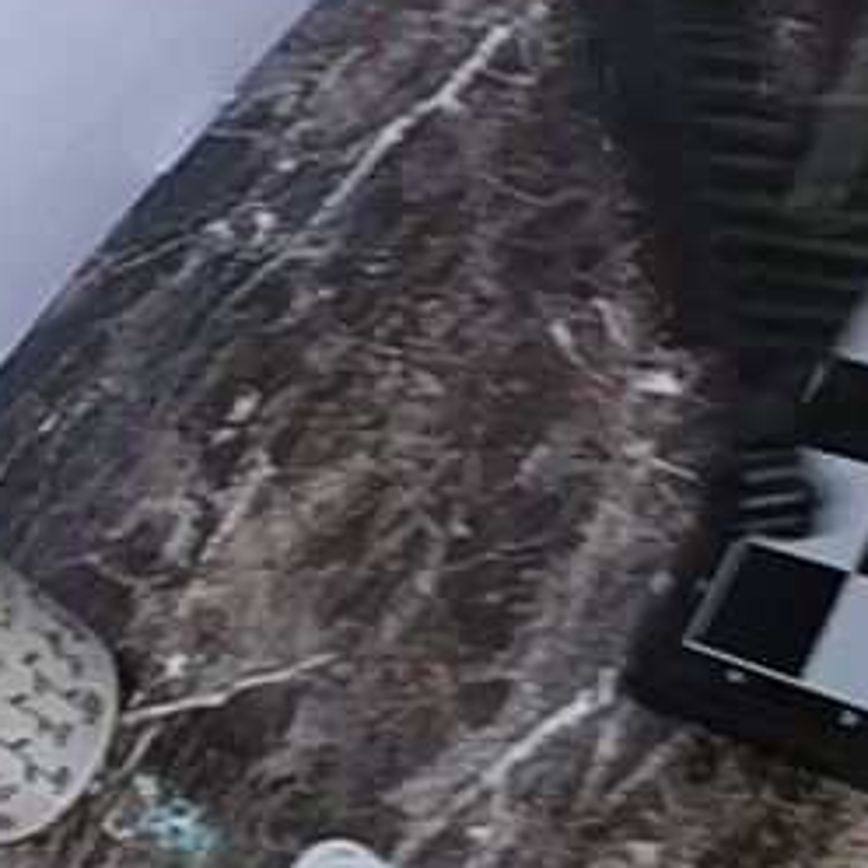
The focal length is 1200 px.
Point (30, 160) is 4.5 centimetres above the work surface.
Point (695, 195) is 21.0 centimetres above the work surface.
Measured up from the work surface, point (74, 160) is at 2.6 centimetres.
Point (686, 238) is 20.7 centimetres above the work surface.
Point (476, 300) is 0.0 centimetres above the work surface.
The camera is 28.2 centimetres above the work surface.
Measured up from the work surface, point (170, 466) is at 0.0 centimetres.
